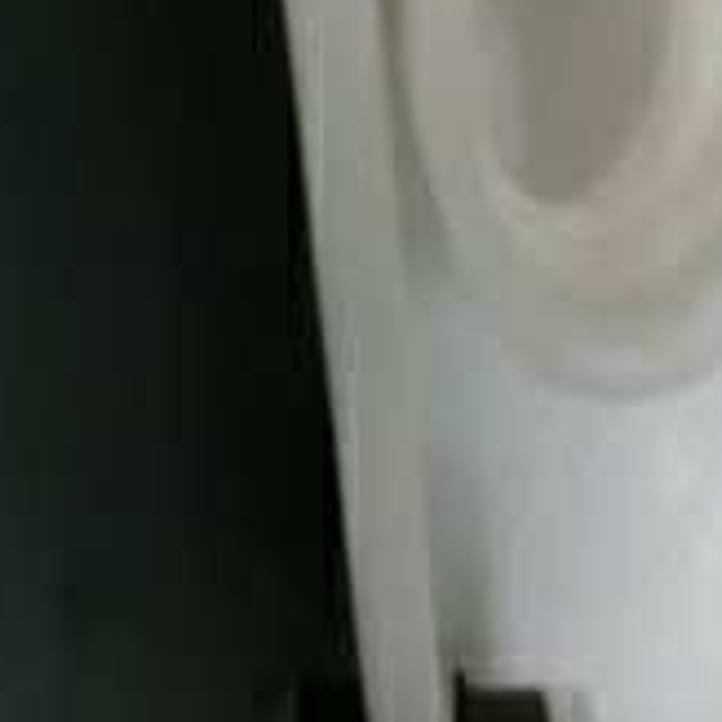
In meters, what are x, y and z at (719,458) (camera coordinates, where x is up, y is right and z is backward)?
(-0.007, 0.046, -0.090)

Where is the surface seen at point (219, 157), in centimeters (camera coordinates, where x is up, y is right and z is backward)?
(1.6, -2.0, -9.7)

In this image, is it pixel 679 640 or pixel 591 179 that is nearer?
pixel 591 179

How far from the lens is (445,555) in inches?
4.22

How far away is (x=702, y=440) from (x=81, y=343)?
0.085 m

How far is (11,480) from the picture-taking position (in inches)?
4.15

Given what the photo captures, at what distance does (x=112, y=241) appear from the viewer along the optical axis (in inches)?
3.90

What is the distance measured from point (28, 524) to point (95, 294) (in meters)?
0.024

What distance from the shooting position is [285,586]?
0.109m

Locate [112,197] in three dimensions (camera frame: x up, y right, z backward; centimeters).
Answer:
(1.3, -3.5, -9.8)

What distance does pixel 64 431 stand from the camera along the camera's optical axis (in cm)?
10.4

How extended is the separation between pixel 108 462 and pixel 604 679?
0.079m

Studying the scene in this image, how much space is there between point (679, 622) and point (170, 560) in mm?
76

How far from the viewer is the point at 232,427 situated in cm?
10.4

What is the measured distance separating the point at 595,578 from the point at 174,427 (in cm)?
6.5

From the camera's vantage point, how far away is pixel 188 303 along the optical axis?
0.331 feet

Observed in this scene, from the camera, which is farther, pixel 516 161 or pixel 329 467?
pixel 329 467

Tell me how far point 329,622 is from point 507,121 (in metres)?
0.053

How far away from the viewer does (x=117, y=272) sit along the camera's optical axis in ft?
0.328

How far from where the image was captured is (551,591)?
0.109m

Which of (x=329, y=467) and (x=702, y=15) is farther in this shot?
(x=329, y=467)
